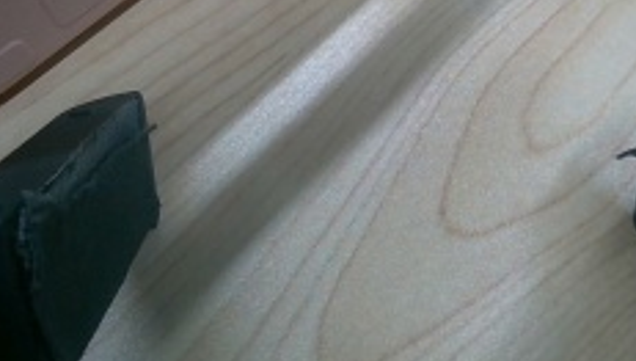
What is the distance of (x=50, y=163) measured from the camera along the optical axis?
0.237ft

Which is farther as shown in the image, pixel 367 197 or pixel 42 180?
pixel 367 197

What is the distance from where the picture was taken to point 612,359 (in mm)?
92

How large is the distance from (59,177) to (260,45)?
0.054m

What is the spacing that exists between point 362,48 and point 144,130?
45mm

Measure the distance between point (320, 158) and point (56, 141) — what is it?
0.044m

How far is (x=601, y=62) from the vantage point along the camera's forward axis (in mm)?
110

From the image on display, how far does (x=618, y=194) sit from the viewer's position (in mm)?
101

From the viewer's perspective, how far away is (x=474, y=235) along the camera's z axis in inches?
3.92

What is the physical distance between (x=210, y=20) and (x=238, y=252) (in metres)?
0.047

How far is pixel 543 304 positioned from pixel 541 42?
5.0 cm

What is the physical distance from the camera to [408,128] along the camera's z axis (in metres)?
0.107

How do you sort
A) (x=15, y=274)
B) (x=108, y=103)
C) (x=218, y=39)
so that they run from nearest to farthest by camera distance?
(x=15, y=274)
(x=108, y=103)
(x=218, y=39)

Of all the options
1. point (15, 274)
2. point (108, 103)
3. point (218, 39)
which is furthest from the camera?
point (218, 39)

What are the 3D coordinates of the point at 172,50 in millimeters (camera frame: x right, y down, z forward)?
(-28, -25, 115)

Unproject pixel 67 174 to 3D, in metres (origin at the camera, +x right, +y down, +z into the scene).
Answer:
(-0.029, -0.001, 0.072)

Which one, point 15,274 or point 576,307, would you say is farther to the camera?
point 576,307

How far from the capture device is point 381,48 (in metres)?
0.113

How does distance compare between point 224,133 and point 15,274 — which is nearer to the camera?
point 15,274

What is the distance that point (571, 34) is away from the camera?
0.368 ft

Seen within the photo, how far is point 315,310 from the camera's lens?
3.82 inches

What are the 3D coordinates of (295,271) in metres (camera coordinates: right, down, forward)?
(-0.003, 0.015, 0.099)

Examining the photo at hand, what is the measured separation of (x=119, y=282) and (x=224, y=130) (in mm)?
35
